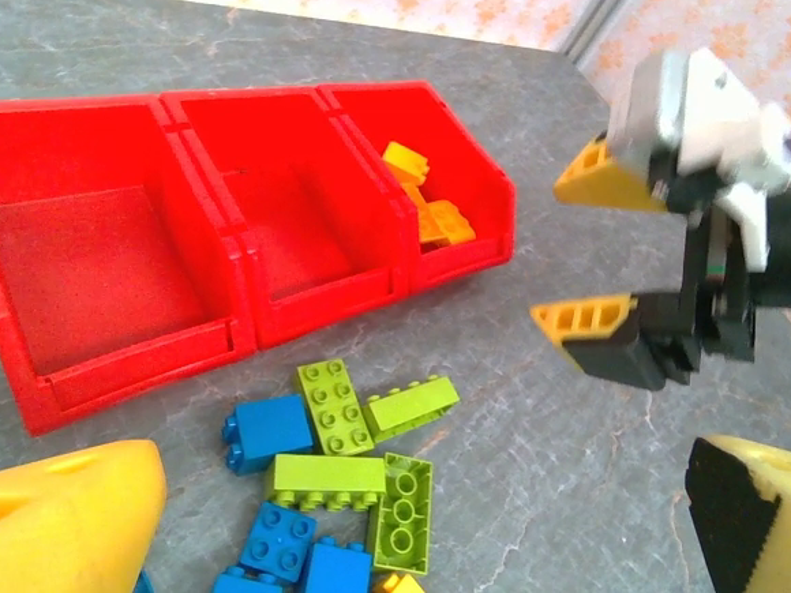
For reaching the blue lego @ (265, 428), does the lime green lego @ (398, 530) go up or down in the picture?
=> Up.
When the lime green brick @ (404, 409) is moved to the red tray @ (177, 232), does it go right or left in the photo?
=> Left.
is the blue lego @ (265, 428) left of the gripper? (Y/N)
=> Y.
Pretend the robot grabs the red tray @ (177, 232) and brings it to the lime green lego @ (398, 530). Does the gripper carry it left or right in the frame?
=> Right.
